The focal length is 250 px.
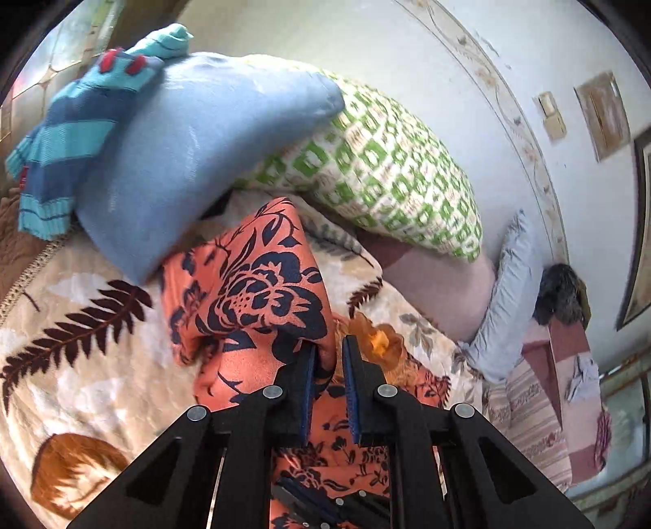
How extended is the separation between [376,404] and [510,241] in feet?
3.27

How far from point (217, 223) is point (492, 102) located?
766 millimetres

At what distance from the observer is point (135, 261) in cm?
20.8

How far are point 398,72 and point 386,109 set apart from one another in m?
0.25

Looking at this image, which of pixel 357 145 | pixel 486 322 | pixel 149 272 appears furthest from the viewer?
pixel 486 322

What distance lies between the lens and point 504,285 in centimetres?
75.0

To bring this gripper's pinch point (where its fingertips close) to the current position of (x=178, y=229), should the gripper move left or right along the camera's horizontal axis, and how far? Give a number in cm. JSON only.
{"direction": "left", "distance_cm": 15.3}

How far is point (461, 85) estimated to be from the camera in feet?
1.55

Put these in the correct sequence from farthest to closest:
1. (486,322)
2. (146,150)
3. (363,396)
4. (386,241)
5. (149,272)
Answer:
(486,322) → (386,241) → (149,272) → (146,150) → (363,396)

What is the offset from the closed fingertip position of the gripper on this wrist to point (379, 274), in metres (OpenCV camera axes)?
(0.100, -0.042, 0.356)

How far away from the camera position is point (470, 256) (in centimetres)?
56.5

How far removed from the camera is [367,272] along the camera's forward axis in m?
0.46

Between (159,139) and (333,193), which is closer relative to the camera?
(159,139)

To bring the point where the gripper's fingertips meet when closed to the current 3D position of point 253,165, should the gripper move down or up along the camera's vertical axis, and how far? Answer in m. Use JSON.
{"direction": "up", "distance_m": 0.157}

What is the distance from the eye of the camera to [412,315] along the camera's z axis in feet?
2.00

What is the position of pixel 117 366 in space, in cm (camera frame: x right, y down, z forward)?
(-20.7, 8.7, 17.8)

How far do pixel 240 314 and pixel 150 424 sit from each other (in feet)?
0.63

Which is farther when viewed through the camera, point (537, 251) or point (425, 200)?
point (537, 251)

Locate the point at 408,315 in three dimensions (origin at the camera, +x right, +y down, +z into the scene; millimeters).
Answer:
(196, 89, 592)

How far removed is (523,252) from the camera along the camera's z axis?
73.7 cm

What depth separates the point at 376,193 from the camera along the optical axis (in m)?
0.38

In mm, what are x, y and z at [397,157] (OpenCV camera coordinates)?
(119, -203, 384)

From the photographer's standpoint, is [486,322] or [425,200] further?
[486,322]

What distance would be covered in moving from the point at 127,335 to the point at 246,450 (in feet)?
0.79

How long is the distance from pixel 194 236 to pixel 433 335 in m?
0.63

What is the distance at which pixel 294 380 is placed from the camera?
8.3cm

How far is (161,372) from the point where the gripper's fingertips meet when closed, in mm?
204
